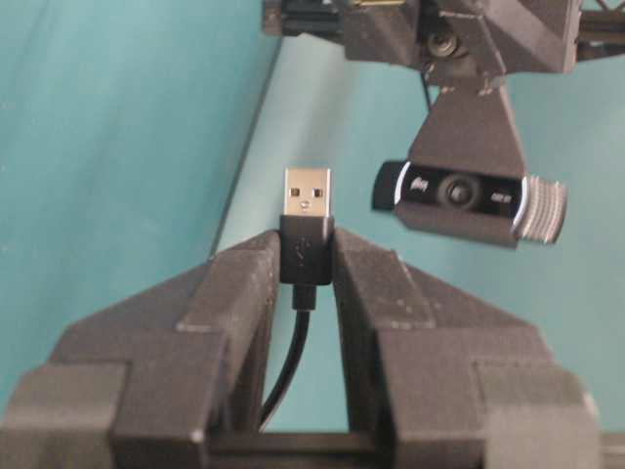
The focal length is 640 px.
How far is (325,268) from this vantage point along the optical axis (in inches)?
6.29

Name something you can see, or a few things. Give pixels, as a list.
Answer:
- USB (308, 211)
